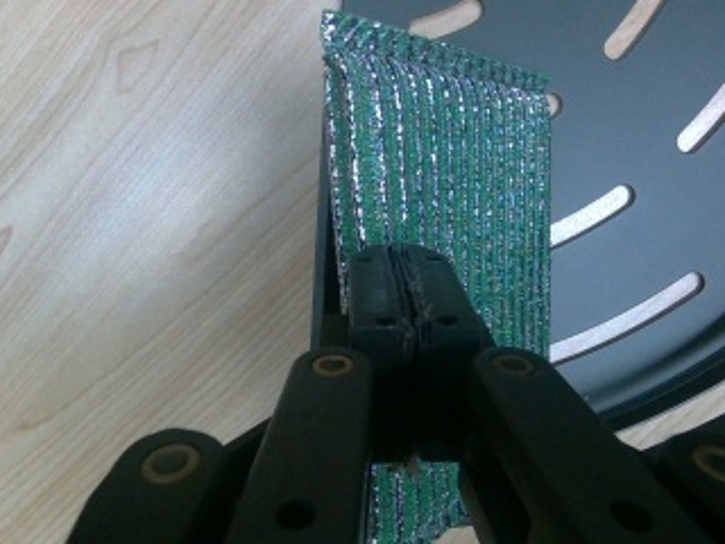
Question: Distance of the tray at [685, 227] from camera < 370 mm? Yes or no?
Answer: yes

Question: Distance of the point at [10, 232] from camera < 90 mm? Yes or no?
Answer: no

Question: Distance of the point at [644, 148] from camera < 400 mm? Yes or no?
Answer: yes

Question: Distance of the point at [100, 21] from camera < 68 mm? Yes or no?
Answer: no

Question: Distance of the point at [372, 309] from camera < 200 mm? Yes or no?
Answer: yes

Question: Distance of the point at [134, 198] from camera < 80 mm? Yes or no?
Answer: no

